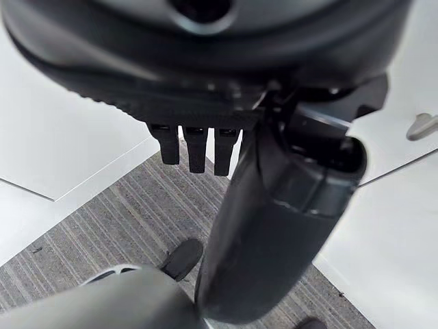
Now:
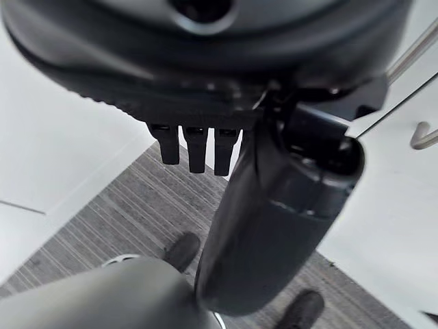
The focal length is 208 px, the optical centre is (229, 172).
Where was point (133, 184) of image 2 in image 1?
[144, 181]
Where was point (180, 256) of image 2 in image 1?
[181, 261]
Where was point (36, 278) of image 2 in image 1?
[36, 264]
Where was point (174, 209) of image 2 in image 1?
[182, 212]
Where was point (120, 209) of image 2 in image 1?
[128, 205]
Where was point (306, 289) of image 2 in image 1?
[310, 317]
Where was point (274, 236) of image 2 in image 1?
on the gripper
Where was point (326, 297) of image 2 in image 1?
out of view
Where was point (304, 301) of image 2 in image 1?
[305, 328]
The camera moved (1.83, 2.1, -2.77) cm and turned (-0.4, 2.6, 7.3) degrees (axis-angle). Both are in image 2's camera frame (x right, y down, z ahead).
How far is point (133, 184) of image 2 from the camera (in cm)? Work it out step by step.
Same point in image 1: (144, 181)
Lens distortion: small
Without the rotation = (144, 181) rotated by (0.4, -2.6, -7.3) degrees = (135, 191)
Parallax in y = 191 - 184 = 7 px, too small to triangulate
Depth by eye ≈ 67.4 cm
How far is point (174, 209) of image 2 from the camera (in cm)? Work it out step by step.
Same point in image 1: (182, 212)
Lens distortion: small
Without the rotation = (182, 212) rotated by (0.4, -2.6, -7.3) degrees = (178, 217)
Parallax in y = 217 - 209 = 8 px, too small to triangulate
Depth by eye ≈ 66.1 cm
